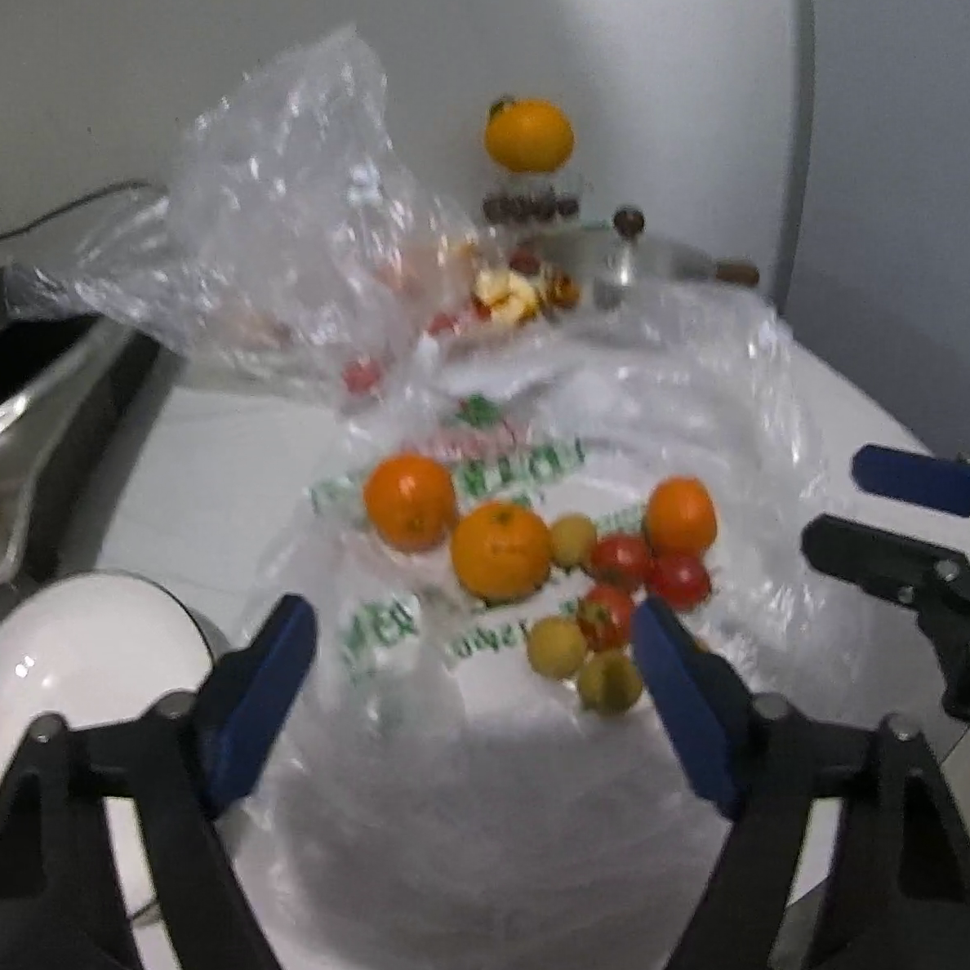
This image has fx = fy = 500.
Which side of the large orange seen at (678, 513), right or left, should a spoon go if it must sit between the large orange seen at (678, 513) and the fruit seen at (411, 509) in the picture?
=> left
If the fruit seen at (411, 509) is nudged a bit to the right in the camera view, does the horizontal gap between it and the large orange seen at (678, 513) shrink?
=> yes
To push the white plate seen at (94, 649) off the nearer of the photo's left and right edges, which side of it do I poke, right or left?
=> right
